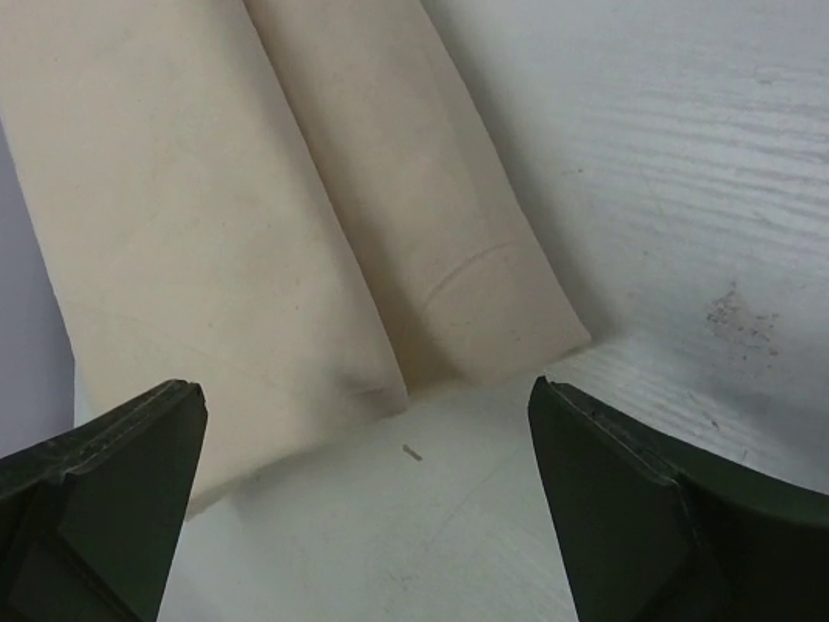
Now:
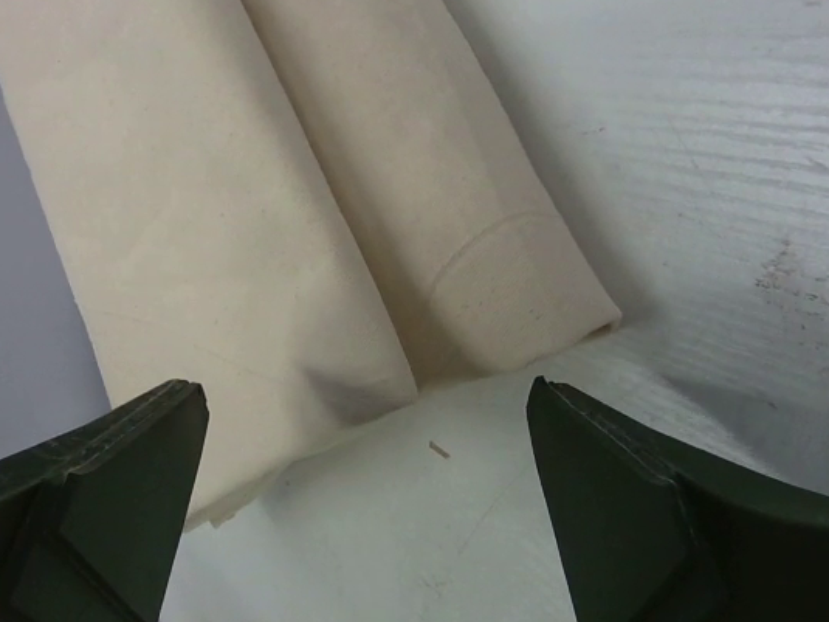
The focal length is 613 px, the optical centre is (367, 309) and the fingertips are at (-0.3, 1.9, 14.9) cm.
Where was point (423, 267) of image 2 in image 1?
[416, 286]
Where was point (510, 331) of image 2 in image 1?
[493, 349]
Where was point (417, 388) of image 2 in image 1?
[408, 398]
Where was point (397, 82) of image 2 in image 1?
[399, 114]
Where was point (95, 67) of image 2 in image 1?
[97, 70]
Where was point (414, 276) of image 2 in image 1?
[407, 294]
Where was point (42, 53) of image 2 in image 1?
[40, 49]
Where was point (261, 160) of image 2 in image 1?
[268, 177]
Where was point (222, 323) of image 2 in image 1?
[218, 326]
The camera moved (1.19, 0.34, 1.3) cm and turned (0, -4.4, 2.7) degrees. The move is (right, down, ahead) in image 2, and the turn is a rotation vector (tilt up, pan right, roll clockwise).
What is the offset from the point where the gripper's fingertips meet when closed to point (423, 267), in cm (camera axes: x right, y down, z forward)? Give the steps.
In image 1: (416, 286)
Lens distortion: small
Without the rotation = (416, 286) rotated by (0, 4.4, -2.7) degrees = (463, 282)
Disparity in x = 463 − 423 = 40 px
Pixels from centre = 463 − 367 = 96 px
Depth = (focal length × move right − pixels from centre × move ahead) / disparity = (613 × 1.19 − 96 × 1.3) / 40 = (729.47 − 124.8) / 40 = 604.67 / 40 = 15.1 cm
Right of the camera = (x − centre x) × depth / focal length = (423 − 367) × 15.1 / 613 = 1.4 cm
Down from the camera = (y − centre y) × depth / focal length = (267 − 309) × 15.1 / 613 = -1.0 cm
From the fingertips = (right, down, depth) − fingertips = (1.4, -1.0, 15.1) − (-0.3, 1.9, 14.9) = (1.7, -2.9, 0.2) cm
Would closing now pinch that exact spot? no
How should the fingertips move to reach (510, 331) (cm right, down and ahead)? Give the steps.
In image 1: (493, 349)
Lens distortion: small
Without the rotation = (493, 349) rotated by (0, 4.4, -2.7) degrees = (545, 343)
Disparity in x = 545 − 510 = 35 px
Pixels from centre = 545 − 367 = 178 px
Depth = (focal length × move right − pixels from centre × move ahead) / disparity = (613 × 1.19 − 178 × 1.3) / 35 = (729.47 − 231.4) / 35 = 498.07 / 35 = 14.2 cm
Right of the camera = (x − centre x) × depth / focal length = (510 − 367) × 14.2 / 613 = 3.3 cm
Down from the camera = (y − centre y) × depth / focal length = (331 − 309) × 14.2 / 613 = 0.5 cm
From the fingertips = (right, down, depth) − fingertips = (3.3, 0.5, 14.2) − (-0.3, 1.9, 14.9) = (3.6, -1.4, -0.7) cm
Would closing now pinch that exact spot? maybe
